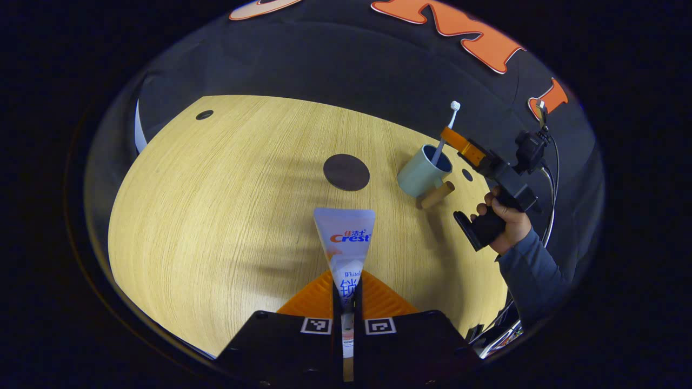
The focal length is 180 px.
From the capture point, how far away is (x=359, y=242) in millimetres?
108

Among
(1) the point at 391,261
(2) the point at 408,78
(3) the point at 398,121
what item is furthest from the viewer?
(3) the point at 398,121

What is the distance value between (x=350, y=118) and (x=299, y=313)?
0.527m

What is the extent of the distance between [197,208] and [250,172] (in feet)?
0.420

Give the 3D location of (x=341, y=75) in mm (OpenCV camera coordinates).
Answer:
(-8, -396, 381)

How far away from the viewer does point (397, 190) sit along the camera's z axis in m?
0.357

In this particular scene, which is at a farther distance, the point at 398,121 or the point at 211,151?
the point at 398,121

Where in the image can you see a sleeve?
[532, 275]

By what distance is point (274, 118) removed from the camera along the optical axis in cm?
38.6

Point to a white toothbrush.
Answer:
[438,153]

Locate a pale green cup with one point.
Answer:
[421,173]

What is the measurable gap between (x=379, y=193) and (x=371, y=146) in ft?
0.521

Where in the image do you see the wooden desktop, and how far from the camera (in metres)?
(227, 205), 0.238 metres

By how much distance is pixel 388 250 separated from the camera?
281 millimetres

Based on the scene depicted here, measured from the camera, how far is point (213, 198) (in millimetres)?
235

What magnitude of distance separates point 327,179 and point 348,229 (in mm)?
228

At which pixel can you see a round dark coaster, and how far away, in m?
(346, 172), 0.344 m

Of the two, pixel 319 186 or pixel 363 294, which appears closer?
pixel 363 294

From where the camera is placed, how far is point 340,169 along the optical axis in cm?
34.3

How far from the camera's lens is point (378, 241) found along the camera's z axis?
0.935 ft

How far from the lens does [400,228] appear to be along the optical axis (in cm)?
31.2

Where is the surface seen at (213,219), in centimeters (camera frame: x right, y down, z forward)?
(-21.0, 4.1, 21.9)

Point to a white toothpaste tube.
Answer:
[346,237]
